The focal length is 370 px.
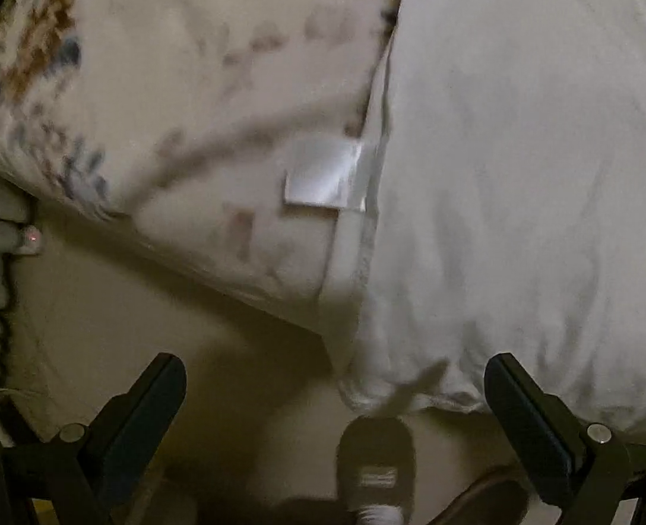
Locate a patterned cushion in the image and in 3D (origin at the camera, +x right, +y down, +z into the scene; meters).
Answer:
(187, 72), at (-0.069, -0.096, 0.157)

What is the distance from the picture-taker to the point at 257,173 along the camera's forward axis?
137 millimetres

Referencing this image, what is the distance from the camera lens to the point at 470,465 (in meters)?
0.451

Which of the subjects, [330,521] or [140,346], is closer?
[330,521]

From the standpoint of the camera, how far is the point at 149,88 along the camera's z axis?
0.538ft

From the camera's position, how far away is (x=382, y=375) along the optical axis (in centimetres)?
14.7

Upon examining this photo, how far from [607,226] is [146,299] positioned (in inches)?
28.13

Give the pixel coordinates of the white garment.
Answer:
(567, 154)

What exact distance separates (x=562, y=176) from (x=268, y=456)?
59.1 cm

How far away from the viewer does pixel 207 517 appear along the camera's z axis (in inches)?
21.79

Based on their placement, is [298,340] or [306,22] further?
[298,340]

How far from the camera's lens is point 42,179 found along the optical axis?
208 millimetres

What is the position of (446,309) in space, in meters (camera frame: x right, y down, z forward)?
(0.043, 0.017, 0.121)

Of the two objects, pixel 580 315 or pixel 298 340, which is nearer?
pixel 580 315

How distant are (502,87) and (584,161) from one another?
0.040 meters

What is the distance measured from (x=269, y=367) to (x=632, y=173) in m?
0.546

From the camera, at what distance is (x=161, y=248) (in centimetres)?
17.1

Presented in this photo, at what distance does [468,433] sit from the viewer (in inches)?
18.16

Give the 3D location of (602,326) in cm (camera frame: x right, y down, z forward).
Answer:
(9.9, 2.4, 10.0)
